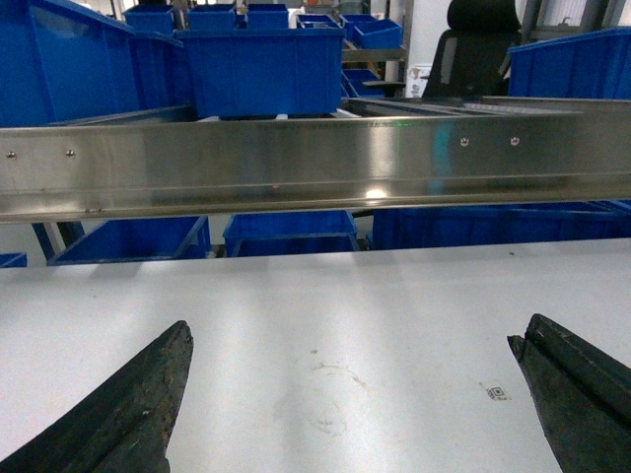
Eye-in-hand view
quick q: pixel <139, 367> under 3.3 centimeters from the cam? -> No.
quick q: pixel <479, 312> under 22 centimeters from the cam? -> No.
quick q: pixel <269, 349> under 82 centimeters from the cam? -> Yes.
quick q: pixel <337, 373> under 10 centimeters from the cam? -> No.
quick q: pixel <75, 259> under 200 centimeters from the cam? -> Yes.
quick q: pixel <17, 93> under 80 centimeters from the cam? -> Yes.
